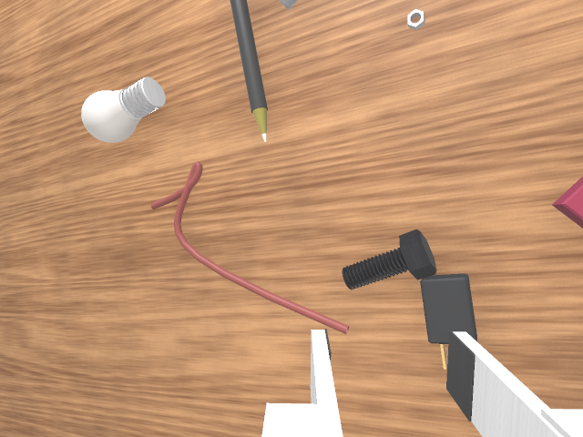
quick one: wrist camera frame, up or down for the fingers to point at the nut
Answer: Up
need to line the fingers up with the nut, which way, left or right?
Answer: Right
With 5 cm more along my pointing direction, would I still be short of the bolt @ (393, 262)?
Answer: Yes
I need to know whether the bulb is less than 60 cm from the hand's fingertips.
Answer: Yes
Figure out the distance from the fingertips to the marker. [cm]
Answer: 23.0 cm
